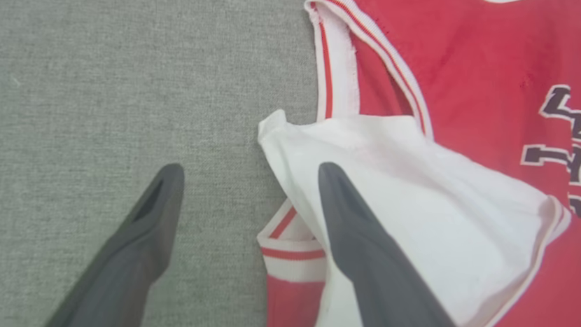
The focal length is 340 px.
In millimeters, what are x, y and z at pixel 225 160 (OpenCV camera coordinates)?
(-33, -2, 172)

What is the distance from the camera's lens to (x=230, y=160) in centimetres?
17.3

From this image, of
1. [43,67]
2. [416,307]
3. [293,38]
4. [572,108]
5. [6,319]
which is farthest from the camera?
[572,108]

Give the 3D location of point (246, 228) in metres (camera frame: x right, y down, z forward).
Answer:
(-0.022, 0.031, 0.165)

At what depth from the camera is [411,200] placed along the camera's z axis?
0.156m

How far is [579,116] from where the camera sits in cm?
24.2

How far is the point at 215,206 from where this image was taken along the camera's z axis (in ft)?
0.538

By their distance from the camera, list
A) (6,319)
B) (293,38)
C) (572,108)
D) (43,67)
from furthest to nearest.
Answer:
1. (572,108)
2. (293,38)
3. (43,67)
4. (6,319)

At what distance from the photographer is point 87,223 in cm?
14.7

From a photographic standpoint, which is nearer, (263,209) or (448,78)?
(263,209)

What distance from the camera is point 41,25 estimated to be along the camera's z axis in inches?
6.79

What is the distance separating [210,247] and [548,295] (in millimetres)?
165

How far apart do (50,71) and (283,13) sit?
0.450 ft

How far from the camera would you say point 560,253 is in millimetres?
186

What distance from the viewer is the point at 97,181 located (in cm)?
15.4

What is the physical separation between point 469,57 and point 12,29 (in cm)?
27.0

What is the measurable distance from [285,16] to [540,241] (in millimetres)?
181

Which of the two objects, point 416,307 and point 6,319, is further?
point 6,319

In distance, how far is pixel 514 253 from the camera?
0.159m

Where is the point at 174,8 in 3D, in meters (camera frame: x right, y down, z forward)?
(-0.069, -0.092, 0.195)

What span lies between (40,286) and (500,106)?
0.263 metres

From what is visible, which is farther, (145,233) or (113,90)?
(113,90)

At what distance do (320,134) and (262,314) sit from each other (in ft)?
0.290
